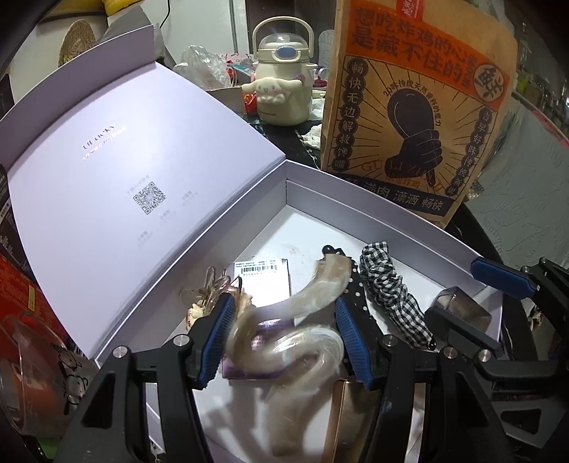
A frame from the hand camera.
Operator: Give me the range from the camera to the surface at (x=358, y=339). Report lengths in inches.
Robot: 3.2 in
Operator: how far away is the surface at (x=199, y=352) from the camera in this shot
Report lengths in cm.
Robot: 7.0 cm
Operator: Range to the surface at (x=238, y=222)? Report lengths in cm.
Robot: 16.9 cm
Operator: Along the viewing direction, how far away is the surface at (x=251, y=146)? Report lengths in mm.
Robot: 173 mm
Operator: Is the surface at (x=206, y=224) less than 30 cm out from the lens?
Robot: yes
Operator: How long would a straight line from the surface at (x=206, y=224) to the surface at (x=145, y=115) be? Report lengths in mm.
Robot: 123 mm
